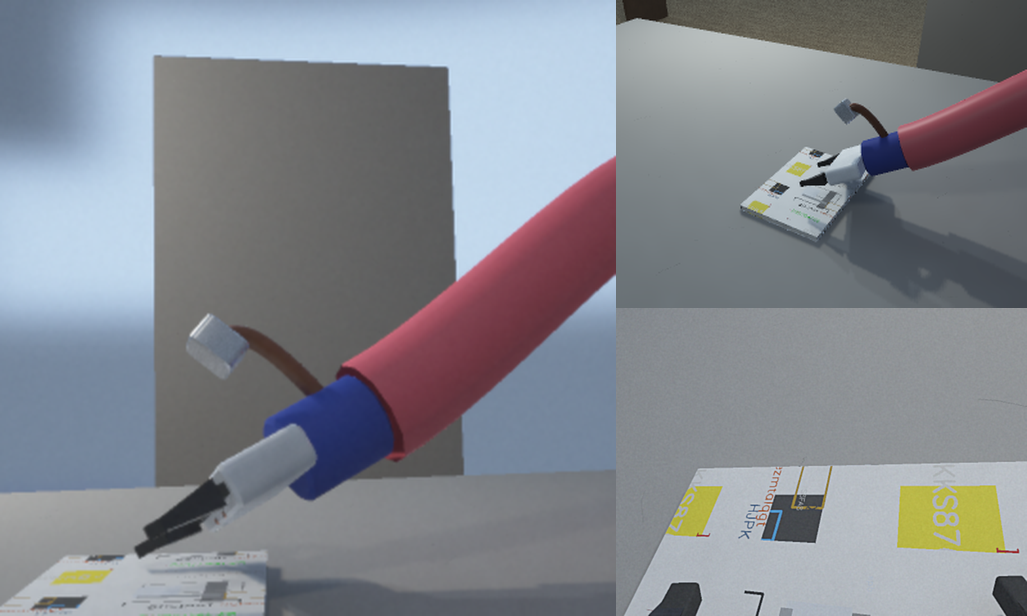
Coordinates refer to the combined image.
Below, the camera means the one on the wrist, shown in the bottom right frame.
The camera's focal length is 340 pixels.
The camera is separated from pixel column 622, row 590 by 19 centimetres.
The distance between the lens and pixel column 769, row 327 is 34 centimetres.
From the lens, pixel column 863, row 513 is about 16 centimetres away.
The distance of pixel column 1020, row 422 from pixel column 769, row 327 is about 25 centimetres.
